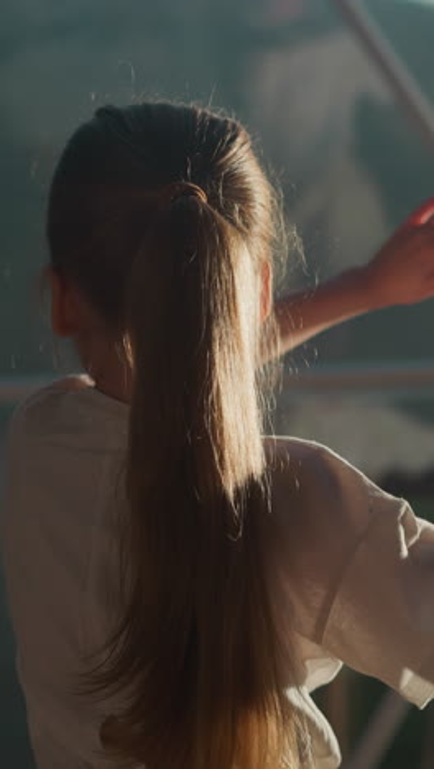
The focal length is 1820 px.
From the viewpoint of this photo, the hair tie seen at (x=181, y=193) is 122 cm away.
